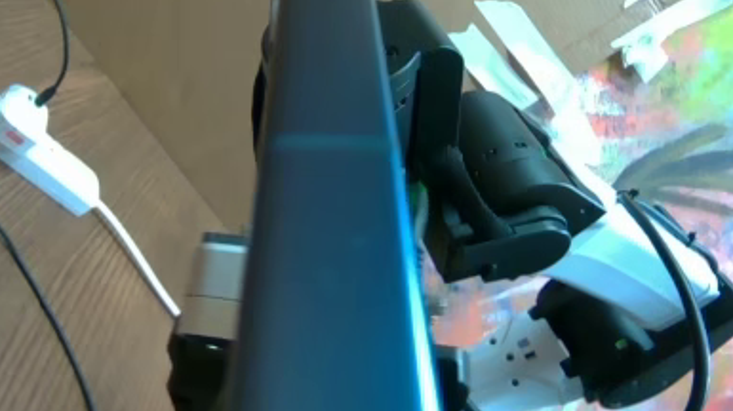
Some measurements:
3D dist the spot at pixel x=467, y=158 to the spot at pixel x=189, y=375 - 15.0 centimeters.
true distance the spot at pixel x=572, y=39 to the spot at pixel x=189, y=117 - 59.3 centimeters.
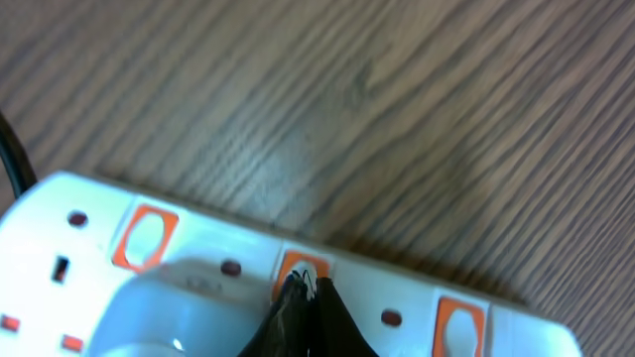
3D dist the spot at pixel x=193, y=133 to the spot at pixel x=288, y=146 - 3.9 centimeters.
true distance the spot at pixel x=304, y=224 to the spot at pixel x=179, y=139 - 6.2 centimeters.
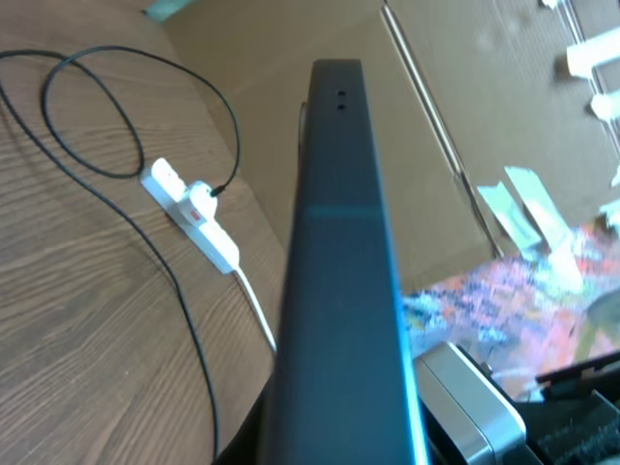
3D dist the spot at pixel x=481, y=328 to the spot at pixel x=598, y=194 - 38.7 centimeters.
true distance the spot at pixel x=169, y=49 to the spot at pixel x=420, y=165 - 59.6 centimeters.
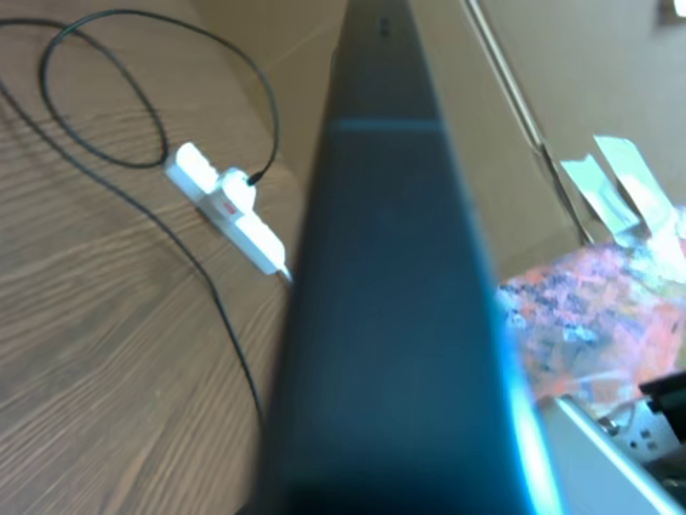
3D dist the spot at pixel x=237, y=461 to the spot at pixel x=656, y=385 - 43.0 centimeters.
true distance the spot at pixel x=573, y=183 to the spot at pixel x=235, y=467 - 75.1 centimeters.
